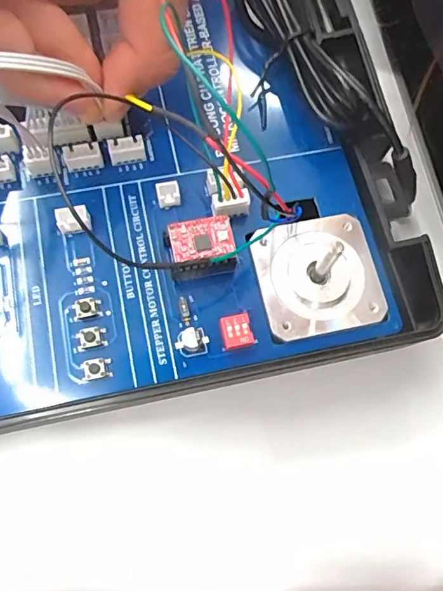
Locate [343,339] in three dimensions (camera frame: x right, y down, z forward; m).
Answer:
(0.042, 0.015, 0.162)

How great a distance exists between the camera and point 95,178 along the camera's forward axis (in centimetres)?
17.5

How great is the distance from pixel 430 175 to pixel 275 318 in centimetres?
12.1

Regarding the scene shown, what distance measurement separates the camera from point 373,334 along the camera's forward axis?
163 mm

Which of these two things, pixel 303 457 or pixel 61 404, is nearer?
pixel 61 404

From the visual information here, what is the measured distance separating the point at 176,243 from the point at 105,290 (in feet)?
0.100

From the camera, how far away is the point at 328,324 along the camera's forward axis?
16.1 cm

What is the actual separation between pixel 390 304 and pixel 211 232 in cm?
6.7

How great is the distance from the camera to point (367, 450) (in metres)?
0.182

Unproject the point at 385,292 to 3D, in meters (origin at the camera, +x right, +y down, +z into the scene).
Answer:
(0.058, -0.001, 0.166)

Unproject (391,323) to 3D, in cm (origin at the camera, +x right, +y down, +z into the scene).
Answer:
(5.9, 1.0, 16.4)

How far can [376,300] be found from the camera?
0.539 feet

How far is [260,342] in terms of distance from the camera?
0.159 m

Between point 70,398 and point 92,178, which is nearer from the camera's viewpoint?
point 70,398

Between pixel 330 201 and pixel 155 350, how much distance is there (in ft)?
0.281

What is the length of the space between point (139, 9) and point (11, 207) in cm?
7.9

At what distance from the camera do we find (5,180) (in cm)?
17.2

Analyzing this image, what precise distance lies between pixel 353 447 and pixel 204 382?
69mm

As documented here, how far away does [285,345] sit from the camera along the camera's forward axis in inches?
6.28

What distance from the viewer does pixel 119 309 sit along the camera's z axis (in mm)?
161

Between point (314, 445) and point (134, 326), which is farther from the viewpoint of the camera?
point (314, 445)
